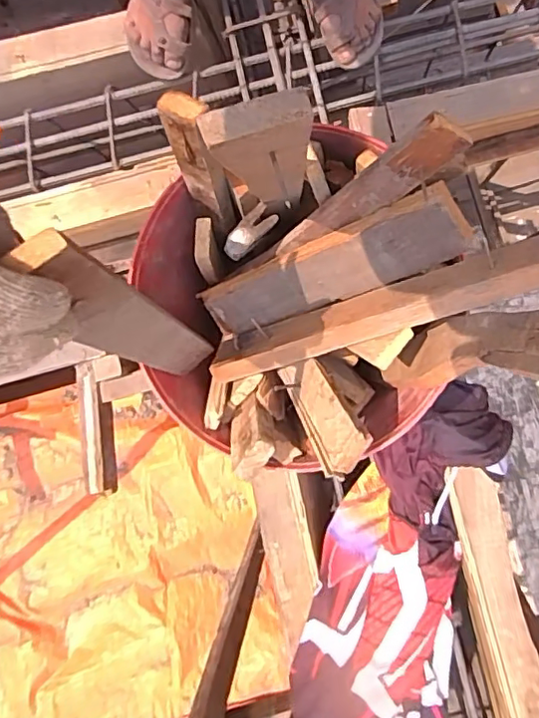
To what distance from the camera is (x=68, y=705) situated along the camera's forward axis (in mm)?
2483

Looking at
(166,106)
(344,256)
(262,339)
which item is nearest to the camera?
(166,106)

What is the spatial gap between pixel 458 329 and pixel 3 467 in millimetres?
2443

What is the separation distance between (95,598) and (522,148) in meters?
2.238

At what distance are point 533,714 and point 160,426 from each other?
1771mm

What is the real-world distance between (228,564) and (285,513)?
1.714m

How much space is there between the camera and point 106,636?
2449 millimetres

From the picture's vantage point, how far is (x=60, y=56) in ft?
2.867

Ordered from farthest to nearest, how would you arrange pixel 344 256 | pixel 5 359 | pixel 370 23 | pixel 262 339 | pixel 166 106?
pixel 370 23, pixel 262 339, pixel 344 256, pixel 166 106, pixel 5 359

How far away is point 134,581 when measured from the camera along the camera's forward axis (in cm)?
248.2

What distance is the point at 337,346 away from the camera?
1.552 ft

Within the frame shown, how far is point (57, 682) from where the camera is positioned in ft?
8.186

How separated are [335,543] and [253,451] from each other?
1.610 ft

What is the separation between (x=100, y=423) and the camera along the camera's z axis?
53.61 inches

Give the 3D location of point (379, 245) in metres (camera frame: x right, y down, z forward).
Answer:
(0.091, -0.095, 0.448)

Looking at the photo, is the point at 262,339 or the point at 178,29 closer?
the point at 262,339

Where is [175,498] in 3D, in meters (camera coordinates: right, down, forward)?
(-0.340, 0.495, 2.408)

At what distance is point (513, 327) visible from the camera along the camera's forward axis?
33.4 centimetres

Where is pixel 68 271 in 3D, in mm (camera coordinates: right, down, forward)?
(-84, -40, 246)

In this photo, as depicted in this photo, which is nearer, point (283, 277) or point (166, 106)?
point (166, 106)

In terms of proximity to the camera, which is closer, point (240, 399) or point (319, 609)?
point (240, 399)

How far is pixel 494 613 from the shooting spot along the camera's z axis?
851 millimetres

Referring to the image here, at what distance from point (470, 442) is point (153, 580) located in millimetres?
1952
